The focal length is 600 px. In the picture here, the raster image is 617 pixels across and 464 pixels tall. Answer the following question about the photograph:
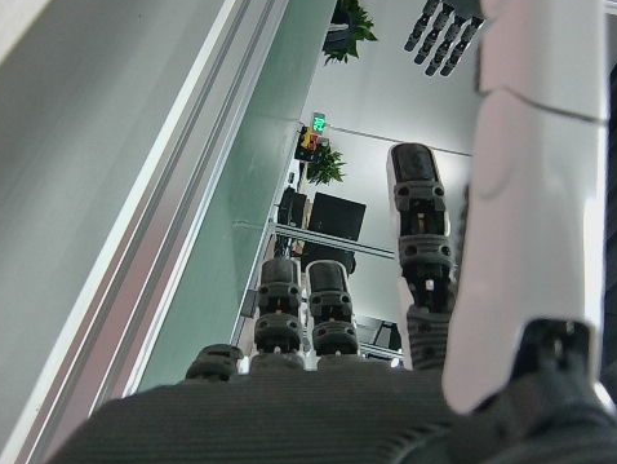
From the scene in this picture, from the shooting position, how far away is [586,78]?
8.1cm

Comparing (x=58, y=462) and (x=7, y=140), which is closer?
(x=58, y=462)

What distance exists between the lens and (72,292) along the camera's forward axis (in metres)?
0.684

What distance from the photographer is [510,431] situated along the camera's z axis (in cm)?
7.0

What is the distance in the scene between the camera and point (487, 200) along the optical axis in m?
0.082

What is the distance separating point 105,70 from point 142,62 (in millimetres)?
97

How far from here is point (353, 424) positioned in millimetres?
80

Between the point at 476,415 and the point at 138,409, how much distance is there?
0.147ft

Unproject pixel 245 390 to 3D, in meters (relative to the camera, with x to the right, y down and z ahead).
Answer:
(-0.009, 0.023, 0.086)

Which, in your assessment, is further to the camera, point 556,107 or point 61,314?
point 61,314

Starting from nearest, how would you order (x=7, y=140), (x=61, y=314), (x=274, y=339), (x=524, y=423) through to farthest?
(x=524, y=423) → (x=274, y=339) → (x=7, y=140) → (x=61, y=314)

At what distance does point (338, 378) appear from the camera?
91 mm

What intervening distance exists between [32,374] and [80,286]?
0.374 feet

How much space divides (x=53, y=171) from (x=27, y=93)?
0.303 feet

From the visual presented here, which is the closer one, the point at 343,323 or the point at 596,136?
the point at 596,136

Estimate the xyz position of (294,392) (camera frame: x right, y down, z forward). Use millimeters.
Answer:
(-2, 23, 86)

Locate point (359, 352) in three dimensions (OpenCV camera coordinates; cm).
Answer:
(1.9, 4.5, 22.8)

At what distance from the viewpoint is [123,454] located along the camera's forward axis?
7.6 cm

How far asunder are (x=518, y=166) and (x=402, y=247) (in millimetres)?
106

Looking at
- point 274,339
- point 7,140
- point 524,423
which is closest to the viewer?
point 524,423

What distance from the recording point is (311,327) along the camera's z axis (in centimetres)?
23.6

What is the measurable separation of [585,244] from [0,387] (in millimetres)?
613

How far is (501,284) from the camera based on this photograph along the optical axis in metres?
0.077
